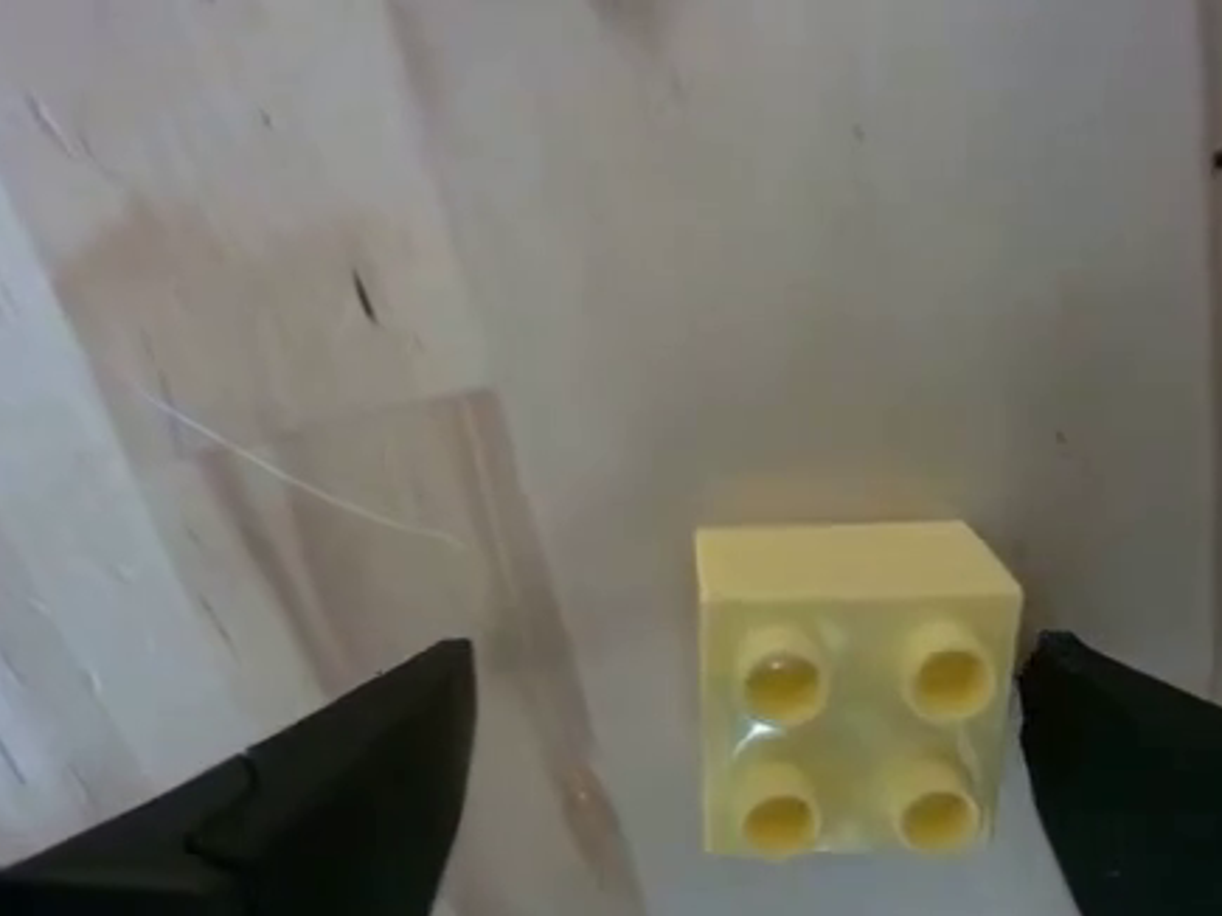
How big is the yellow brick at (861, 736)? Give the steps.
True size ≈ 3.6 cm
Endpoints: (858, 524), (864, 853)
Size in the image = √((864 − 858)² + (853 − 524)²) = 329 px
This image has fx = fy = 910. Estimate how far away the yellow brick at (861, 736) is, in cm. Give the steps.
Distance from the camera = focal length × true size / size in the image = 910 × 3.6 / 329 = 10.0 cm
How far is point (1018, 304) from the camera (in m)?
0.099
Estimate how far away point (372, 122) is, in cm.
9.2
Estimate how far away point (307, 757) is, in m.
0.074
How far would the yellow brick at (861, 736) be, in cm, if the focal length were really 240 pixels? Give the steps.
Distance from the camera = focal length × true size / size in the image = 240 × 3.6 / 329 = 2.6 cm
